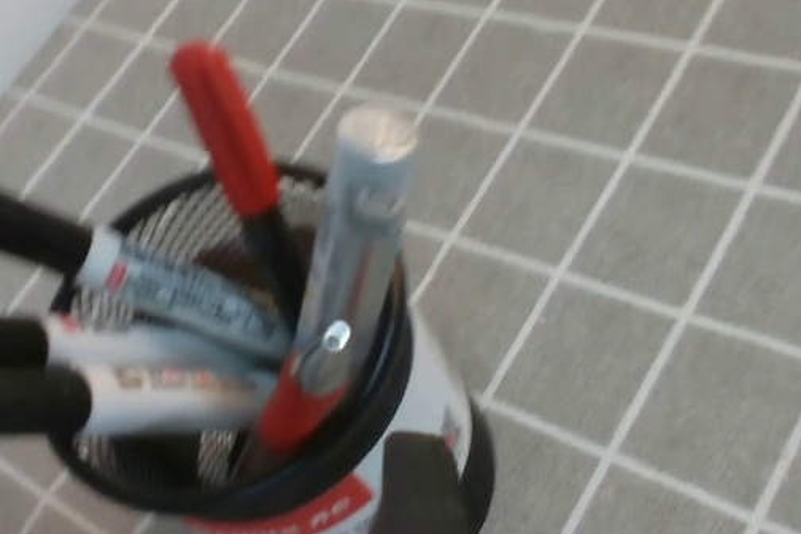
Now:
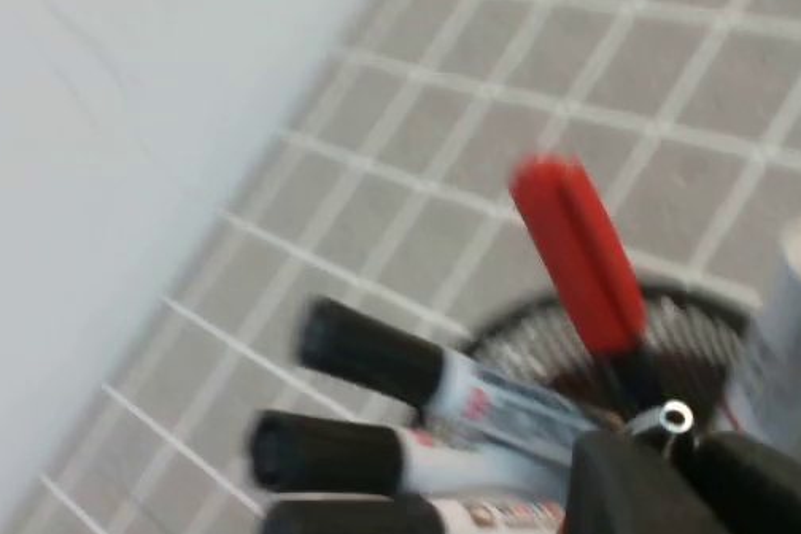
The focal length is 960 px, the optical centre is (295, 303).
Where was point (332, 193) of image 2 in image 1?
[55, 143]
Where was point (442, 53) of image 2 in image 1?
[164, 21]
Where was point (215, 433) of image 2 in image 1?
out of view
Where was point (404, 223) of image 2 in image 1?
[118, 170]
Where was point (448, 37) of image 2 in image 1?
[170, 8]
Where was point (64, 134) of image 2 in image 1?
out of view
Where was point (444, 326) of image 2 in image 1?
hidden
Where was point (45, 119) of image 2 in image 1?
out of view
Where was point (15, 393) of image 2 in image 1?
out of view
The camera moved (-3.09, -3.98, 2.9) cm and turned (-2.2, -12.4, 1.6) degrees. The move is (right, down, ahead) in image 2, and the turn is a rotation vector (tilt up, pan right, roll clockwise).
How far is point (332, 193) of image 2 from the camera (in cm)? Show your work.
Same point in image 1: (55, 143)
Lens distortion: small
With the camera's turn undone = (55, 143) rotated by (2.2, 12.4, -1.6) degrees = (262, 114)
Parallax in y = 114 - 193 = -79 px
Pixels from centre = 114 - 303 = -189 px
Depth = (focal length · move down - pixels from centre · move ahead) / parallax = (960 · (-3.98) - (-189) · 2.9) / (-79) = (-3820.8 - (-548.1)) / (-79) = -3272.7 / (-79) = 41.4 cm
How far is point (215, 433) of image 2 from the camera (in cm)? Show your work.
Same point in image 1: out of view, so can't triangulate
Depth ≈ 39.1 cm
